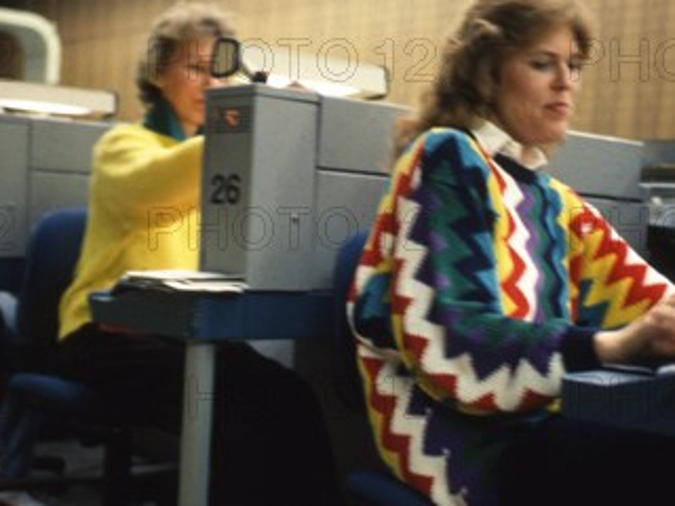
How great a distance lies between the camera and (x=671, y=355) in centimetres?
136

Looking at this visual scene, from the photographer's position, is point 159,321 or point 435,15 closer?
point 159,321

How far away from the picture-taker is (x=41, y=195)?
10.2 feet

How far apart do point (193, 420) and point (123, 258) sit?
658 mm

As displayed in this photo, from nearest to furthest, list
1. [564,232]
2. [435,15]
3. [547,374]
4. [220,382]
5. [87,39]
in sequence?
1. [547,374]
2. [564,232]
3. [220,382]
4. [435,15]
5. [87,39]

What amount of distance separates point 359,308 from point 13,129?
5.43 feet

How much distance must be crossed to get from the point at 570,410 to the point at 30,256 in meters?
1.70

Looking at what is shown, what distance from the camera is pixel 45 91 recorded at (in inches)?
136

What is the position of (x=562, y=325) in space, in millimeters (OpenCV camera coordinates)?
(284, 92, 1463)

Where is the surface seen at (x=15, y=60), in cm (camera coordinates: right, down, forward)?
(-219, -131, 802)

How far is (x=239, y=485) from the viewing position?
2.22m

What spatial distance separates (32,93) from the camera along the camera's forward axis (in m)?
3.42

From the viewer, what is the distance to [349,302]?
1.76m

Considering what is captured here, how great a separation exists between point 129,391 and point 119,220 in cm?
38

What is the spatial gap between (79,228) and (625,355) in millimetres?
1630

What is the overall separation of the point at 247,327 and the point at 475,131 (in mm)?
555

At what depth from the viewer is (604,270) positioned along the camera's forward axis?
187cm

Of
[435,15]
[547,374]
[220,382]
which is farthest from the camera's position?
[435,15]

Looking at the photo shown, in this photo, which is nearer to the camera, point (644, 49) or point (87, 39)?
point (644, 49)

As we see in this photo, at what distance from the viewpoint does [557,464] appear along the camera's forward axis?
1.42m

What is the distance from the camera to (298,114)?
2.10m

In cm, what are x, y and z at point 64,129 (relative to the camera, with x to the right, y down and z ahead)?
(-73, -33, 316)

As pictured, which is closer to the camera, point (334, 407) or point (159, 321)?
point (159, 321)
